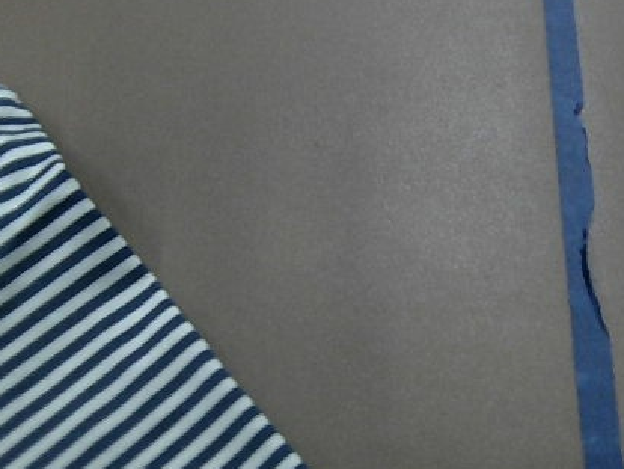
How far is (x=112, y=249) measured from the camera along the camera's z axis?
7.47 inches

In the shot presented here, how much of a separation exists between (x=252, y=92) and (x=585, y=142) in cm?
10.1

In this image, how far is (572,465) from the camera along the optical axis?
16.6 cm

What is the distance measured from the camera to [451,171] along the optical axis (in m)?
0.200

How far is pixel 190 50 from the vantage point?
222 millimetres

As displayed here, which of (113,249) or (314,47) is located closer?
(113,249)

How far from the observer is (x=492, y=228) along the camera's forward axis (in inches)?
7.56

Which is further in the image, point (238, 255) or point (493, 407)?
point (238, 255)

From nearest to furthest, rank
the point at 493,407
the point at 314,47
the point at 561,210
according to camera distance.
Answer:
the point at 493,407
the point at 561,210
the point at 314,47

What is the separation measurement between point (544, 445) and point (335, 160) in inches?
3.81

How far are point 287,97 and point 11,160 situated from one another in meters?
0.078

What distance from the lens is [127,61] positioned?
222 mm

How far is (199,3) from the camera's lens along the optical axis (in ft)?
0.753

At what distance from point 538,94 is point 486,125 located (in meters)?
0.021

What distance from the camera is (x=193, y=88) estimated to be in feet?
0.711

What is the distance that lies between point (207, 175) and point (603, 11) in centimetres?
13.8

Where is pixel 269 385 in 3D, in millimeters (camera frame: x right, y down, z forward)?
(-11, 38, 179)

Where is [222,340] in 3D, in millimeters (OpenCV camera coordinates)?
(-23, 28, 185)

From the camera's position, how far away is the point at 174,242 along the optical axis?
0.197 meters

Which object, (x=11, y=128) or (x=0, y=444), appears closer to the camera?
(x=0, y=444)

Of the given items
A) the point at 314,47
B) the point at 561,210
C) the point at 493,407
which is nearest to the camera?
the point at 493,407

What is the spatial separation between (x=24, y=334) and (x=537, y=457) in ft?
0.432

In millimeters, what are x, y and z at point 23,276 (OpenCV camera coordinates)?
(-73, 11, 185)
